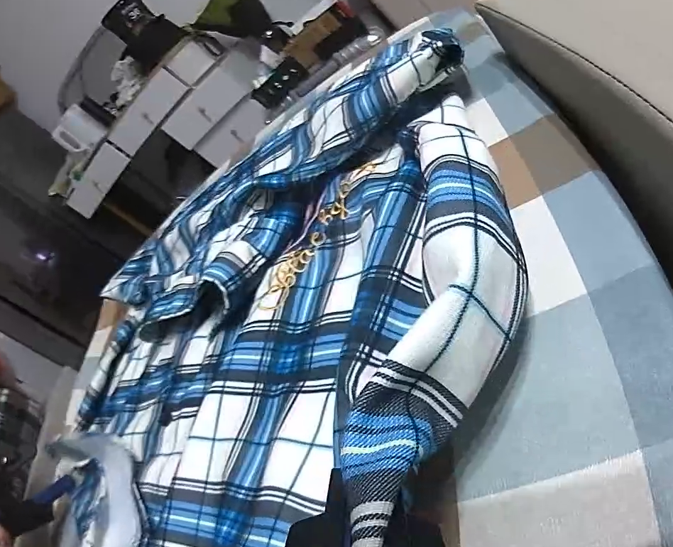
> the surface at x=48, y=215 or the shirt @ x=322, y=315 nearer to camera
shirt @ x=322, y=315
> Which one is closer to the lens, the bed cover @ x=598, y=373 or the surface at x=544, y=65, in this image?
bed cover @ x=598, y=373
> How far does the camera sit from the surface at x=615, y=494 in m? Just the number.
0.085
> How far back from the lens is the surface at x=162, y=128 in m? Just the number.
1.492
> Quick check: how far is the shirt @ x=322, y=315 from the bed cover @ x=598, y=373 in m? Just the number.
0.139
> How much distance separates the camera from the surface at x=450, y=316 in m? Just the number.
0.112
> What is the distance between the camera and the surface at x=36, y=104 in m? Just the number.
1.752
> Estimate the camera's range to the surface at x=597, y=404. I need it in m. Just the number.
0.104
